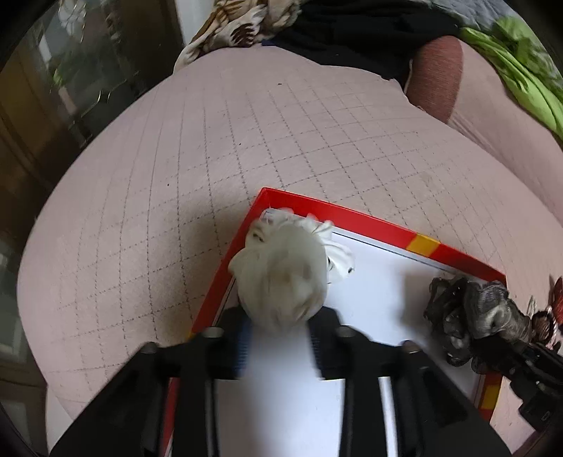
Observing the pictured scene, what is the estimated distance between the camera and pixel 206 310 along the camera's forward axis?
0.404 feet

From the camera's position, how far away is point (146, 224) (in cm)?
18.5

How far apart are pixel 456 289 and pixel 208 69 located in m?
0.545

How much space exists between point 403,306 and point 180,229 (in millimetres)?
200

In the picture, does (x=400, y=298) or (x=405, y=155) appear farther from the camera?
(x=405, y=155)

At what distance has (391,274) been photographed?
156 millimetres

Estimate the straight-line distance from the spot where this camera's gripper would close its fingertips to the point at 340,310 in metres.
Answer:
0.050

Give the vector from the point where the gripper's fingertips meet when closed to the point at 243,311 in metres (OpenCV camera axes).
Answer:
(-0.018, 0.003, -0.030)

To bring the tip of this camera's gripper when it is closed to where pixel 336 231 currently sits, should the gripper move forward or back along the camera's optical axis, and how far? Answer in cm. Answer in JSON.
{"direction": "forward", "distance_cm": 3.9}

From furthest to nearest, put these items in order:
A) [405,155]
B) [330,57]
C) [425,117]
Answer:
1. [330,57]
2. [425,117]
3. [405,155]

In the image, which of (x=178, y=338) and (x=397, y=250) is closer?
(x=178, y=338)

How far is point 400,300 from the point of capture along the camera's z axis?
0.146 m

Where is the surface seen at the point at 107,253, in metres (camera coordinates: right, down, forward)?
(-0.177, 0.019, 0.170)

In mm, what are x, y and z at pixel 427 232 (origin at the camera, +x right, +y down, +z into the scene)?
(149, -3, 183)

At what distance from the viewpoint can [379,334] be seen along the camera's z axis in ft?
0.441

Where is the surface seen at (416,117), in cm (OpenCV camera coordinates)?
(24.5, -21.2, 29.1)

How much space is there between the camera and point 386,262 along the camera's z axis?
160 millimetres

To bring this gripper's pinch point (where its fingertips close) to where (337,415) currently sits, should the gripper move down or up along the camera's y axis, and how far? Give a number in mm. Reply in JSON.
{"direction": "down", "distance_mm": 90}

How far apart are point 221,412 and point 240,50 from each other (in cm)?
64.8

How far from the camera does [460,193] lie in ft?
0.689

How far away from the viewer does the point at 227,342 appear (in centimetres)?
7.9

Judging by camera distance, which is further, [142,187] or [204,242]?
[142,187]

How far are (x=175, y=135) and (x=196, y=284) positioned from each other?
214 millimetres

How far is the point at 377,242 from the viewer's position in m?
0.165

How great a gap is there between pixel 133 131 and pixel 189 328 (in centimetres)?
32.8

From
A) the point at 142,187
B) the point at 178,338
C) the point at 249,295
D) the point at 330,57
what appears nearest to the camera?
the point at 249,295

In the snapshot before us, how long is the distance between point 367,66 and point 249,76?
261 millimetres
